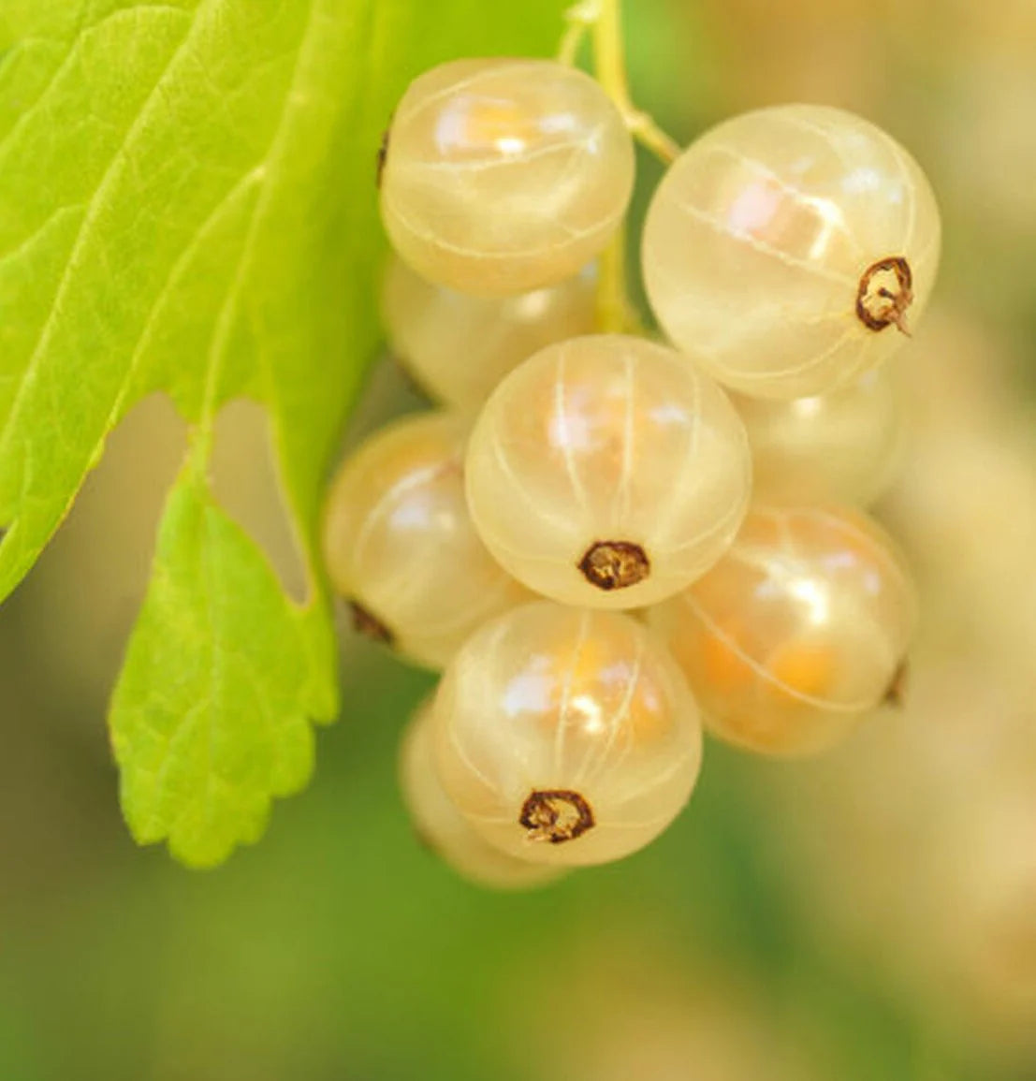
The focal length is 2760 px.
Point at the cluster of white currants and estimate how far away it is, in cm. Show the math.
Position in the image: (630, 455)
Edges: (571, 864), (694, 144)
Apparent size = √((694 - 571)² + (864 - 144)²) = 730 px
Actual size ≈ 2.3 cm
Depth = focal length × actual size / apparent size = 2760 × 2.3 / 730 = 8.7 cm
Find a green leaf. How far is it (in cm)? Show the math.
Position in the image: (210, 690)
Edges: (196, 479), (207, 862)
Apparent size = √((207 - 196)² + (862 - 479)²) = 383 px
Actual size ≈ 1.3 cm
Depth = focal length × actual size / apparent size = 2760 × 1.3 / 383 = 9.4 cm
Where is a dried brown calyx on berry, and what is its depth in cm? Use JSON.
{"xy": [885, 294], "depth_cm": 8.4}
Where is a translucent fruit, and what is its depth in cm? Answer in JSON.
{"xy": [792, 250], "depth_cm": 8.4}
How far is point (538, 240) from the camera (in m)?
0.086
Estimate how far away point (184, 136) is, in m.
0.086
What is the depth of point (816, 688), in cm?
9.1
